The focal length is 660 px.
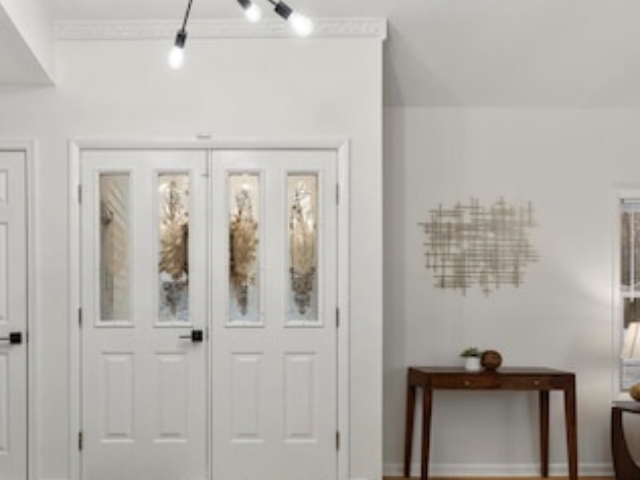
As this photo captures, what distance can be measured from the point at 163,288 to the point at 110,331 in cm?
40

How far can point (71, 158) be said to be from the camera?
3.73m

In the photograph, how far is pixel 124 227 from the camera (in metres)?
3.80

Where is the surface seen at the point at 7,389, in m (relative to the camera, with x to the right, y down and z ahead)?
(-1.84, 0.88, 3.56)

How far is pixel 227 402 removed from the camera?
3.79 m

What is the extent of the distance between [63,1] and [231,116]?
1.13m

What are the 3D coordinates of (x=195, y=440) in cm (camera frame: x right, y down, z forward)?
(-74, 119, 373)

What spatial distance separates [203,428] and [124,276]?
40.3 inches

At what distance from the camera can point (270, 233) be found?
12.9 ft

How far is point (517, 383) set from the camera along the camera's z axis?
4.27 m

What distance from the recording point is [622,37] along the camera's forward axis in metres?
4.53

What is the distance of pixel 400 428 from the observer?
456 centimetres

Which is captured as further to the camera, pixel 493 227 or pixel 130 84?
pixel 493 227

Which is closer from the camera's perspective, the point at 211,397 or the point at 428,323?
the point at 211,397

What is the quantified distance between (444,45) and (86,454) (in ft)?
10.9

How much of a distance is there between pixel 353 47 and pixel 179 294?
177 cm

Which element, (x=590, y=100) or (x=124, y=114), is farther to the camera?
(x=590, y=100)

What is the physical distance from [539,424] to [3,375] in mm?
3560

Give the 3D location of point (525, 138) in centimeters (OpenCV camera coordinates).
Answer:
(137, -67, 494)

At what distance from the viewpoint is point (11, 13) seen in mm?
2887

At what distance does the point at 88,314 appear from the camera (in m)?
3.69
